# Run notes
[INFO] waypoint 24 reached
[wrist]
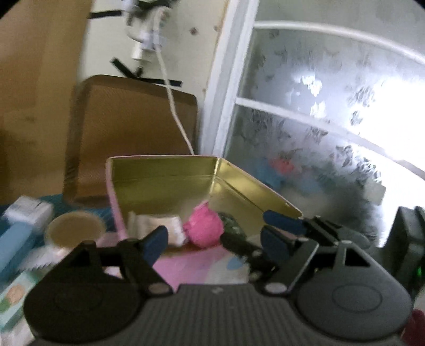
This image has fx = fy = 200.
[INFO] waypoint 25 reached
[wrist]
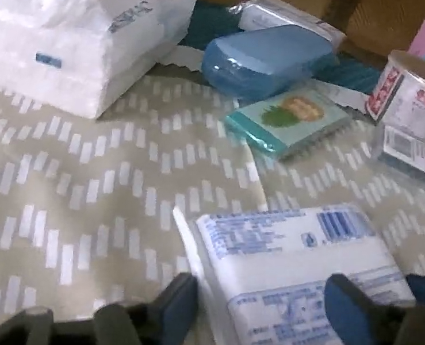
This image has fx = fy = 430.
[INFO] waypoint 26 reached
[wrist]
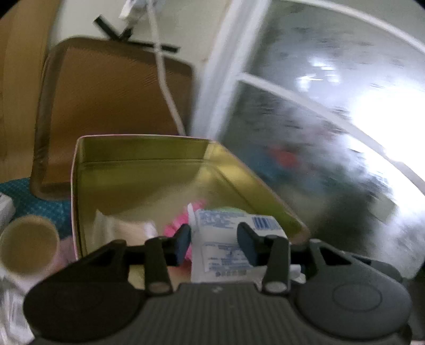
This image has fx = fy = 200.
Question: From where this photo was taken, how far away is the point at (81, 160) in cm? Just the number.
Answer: 29.4

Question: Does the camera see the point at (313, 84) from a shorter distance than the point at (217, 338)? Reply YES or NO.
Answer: NO.

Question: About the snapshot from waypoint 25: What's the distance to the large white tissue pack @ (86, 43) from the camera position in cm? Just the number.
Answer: 19.5

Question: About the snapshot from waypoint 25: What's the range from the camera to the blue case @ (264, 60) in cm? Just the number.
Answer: 26.4

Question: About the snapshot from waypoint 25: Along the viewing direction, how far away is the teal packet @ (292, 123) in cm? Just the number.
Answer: 25.3

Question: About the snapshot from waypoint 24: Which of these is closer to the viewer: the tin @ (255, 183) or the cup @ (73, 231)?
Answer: cup

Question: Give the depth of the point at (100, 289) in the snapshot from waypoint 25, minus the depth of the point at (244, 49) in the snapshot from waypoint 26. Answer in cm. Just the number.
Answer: -28.1

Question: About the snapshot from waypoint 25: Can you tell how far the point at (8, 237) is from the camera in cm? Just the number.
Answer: 15.2

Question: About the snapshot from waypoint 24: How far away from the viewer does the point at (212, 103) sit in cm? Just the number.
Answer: 58.0

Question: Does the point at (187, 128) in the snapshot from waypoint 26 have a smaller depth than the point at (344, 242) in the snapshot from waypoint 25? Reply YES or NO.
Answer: NO.

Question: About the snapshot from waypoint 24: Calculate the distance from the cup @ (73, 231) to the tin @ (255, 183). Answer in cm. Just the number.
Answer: 36.2

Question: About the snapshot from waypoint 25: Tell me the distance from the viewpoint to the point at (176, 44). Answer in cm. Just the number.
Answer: 29.8

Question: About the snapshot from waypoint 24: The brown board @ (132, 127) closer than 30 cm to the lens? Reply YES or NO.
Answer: NO.

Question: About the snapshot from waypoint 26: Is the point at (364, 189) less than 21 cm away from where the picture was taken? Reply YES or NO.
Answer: NO.

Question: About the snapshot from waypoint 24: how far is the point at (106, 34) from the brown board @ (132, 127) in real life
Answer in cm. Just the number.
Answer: 24.7

